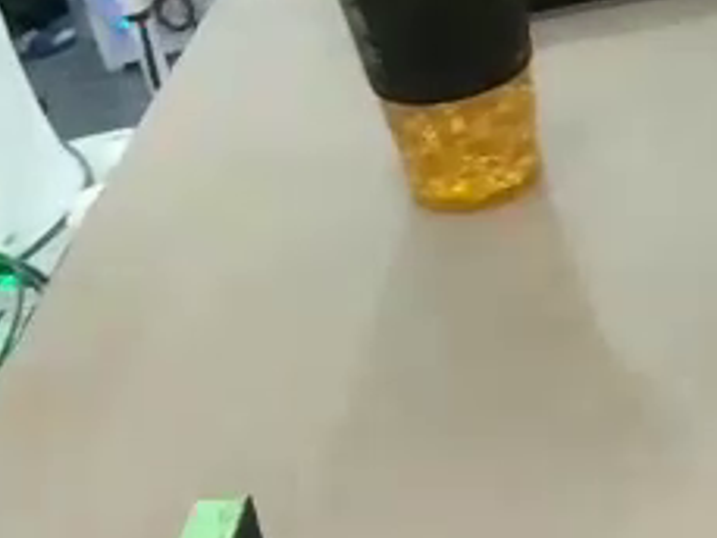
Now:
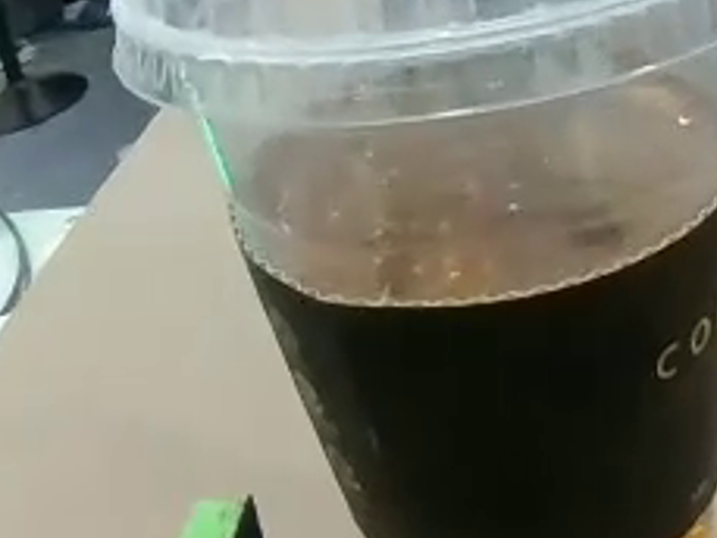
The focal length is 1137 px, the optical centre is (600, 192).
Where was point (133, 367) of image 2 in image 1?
[224, 131]
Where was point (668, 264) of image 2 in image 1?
out of view
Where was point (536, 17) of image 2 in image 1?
out of view
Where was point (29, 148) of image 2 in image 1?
hidden
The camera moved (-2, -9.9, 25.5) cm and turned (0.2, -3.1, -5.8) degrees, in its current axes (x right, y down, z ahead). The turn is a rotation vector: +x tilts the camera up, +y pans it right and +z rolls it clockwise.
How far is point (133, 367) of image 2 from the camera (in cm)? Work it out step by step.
Same point in image 1: (224, 131)
Lens distortion: too large to triangulate
Depth ≈ 31.6 cm
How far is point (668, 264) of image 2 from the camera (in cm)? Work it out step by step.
Same point in image 1: out of view, so can't triangulate
Depth ≈ 14.1 cm
